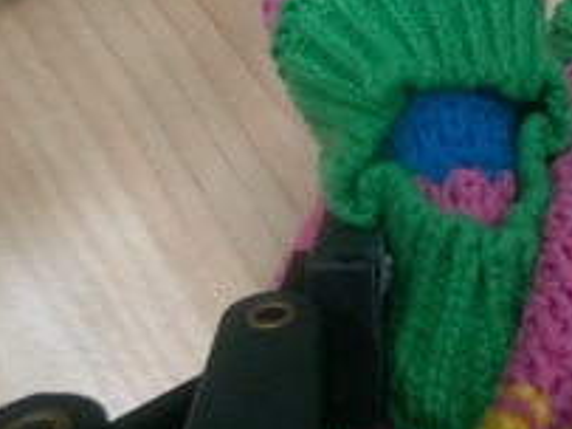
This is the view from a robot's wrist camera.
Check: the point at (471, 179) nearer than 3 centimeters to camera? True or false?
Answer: false
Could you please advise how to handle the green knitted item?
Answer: Grip gently, avoid snagging the yarn
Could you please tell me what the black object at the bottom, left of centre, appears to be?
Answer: Part of the gripper
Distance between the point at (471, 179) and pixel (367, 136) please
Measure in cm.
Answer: 1.6 centimeters
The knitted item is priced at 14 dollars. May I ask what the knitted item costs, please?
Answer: 14 dollars
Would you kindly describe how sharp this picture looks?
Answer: Slightly soft and blurry
